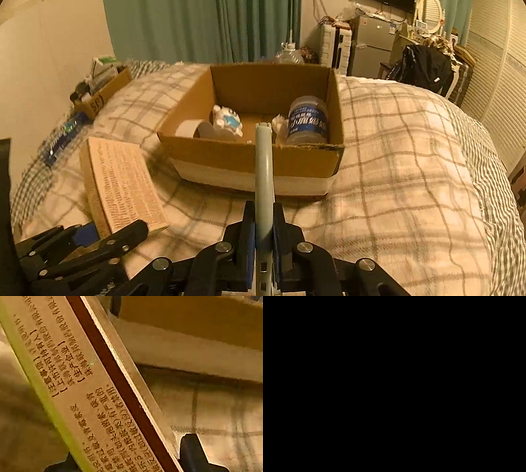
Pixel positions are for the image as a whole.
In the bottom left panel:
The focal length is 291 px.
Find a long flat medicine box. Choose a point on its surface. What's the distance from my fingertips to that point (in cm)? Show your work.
Where the fingertips would meet: pixel (135, 443), depth: about 13.1 cm
Long flat medicine box: pixel (71, 351), depth: about 9.0 cm
Ahead = object depth - fingertip depth = 9.0 - 13.1 = -4.1 cm
Right of the fingertips: about -2.0 cm
Down from the fingertips: about -4.0 cm
Distance = sqrt(ahead^2 + right^2 + down^2) = sqrt((-4.1)^2 + (-2.0)^2 + (-4.0)^2) = 6.1 cm
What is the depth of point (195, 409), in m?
0.26
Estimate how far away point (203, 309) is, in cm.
19.4
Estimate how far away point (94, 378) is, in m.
0.09
